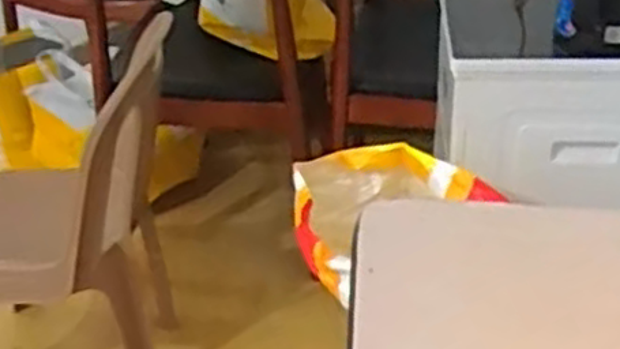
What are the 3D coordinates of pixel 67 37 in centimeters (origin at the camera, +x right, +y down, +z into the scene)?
(-67.2, -37.9, 243.4)

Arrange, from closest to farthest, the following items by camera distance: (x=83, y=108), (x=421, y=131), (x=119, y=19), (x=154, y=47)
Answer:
(x=154, y=47) → (x=421, y=131) → (x=83, y=108) → (x=119, y=19)

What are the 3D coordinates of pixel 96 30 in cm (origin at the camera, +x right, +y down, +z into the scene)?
(-56.5, -37.9, 232.2)

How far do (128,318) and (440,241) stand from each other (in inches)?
37.00

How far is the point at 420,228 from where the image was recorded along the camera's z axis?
707 mm

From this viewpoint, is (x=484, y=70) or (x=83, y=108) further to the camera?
(x=83, y=108)

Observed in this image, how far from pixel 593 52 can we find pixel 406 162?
0.276 meters

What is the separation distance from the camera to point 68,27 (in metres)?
2.390

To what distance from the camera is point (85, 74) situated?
2344 millimetres

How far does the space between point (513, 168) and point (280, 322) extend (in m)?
0.721

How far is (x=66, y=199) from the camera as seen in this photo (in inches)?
66.08

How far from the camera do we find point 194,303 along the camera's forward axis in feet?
6.116

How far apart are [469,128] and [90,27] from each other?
56.84 inches

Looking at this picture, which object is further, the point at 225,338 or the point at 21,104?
the point at 21,104

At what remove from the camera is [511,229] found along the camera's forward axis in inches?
27.22

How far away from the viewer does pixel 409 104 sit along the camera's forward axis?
1.676m

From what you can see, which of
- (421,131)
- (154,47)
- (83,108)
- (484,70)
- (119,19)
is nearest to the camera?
(484,70)

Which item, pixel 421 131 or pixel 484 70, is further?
pixel 421 131

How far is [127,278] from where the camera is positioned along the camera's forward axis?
1458mm

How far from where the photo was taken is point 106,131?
4.269 ft

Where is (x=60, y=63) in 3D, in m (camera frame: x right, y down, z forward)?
(-0.635, -0.283, 2.238)

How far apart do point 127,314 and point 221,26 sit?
0.682m

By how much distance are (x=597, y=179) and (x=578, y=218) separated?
55.9 centimetres
